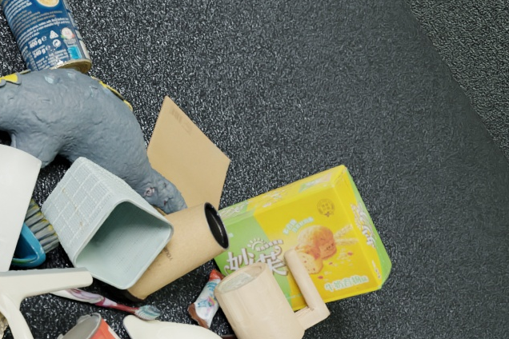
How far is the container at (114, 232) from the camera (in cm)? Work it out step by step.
Opposite edges: (54, 186), (150, 264)
Real size across the line of sight: about 13.2 cm
Apparent size = sqrt((150 - 54)^2 + (264 - 186)^2) = 124 px
Focal length: about 730 px
Distance = focal length * real size / apparent size = 730 * 13.2 / 124 = 77.7 cm
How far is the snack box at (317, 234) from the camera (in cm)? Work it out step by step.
Opposite edges: (220, 270), (369, 214)
Real size across the line of sight: about 21.6 cm
Apparent size = sqrt((369 - 220)^2 + (270 - 214)^2) = 159 px
Distance = focal length * real size / apparent size = 730 * 21.6 / 159 = 99.2 cm
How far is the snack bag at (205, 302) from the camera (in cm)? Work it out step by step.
Opposite edges: (220, 273), (196, 322)
Real size across the line of sight: about 7.3 cm
Apparent size = sqrt((220 - 196)^2 + (322 - 273)^2) = 55 px
Distance = focal length * real size / apparent size = 730 * 7.3 / 55 = 96.9 cm
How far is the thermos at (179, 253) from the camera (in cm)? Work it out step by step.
Opposite edges: (103, 289), (221, 218)
Real size across the line of sight: about 15.9 cm
Apparent size = sqrt((221 - 103)^2 + (289 - 218)^2) = 138 px
Distance = focal length * real size / apparent size = 730 * 15.9 / 138 = 84.1 cm
